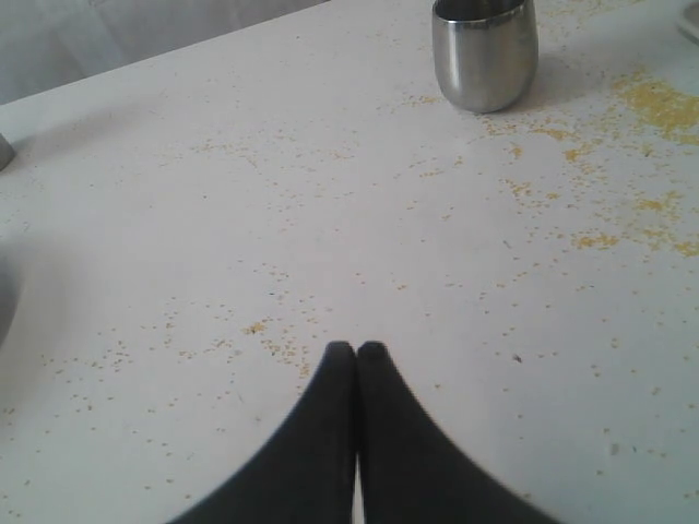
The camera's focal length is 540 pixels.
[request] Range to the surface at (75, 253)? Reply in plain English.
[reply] It's 40.7 cm away.
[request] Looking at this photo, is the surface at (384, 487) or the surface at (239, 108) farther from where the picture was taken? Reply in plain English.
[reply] The surface at (239, 108) is more distant.
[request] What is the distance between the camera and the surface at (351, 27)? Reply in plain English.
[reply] I'd say 58.9 cm.
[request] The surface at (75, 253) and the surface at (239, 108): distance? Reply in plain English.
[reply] Around 20.3 cm.
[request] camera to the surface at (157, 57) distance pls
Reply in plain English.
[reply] Around 67.5 cm.
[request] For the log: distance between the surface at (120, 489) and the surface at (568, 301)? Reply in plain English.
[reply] 23.3 cm
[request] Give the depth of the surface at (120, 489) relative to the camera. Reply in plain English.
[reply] Estimated at 25.3 cm.
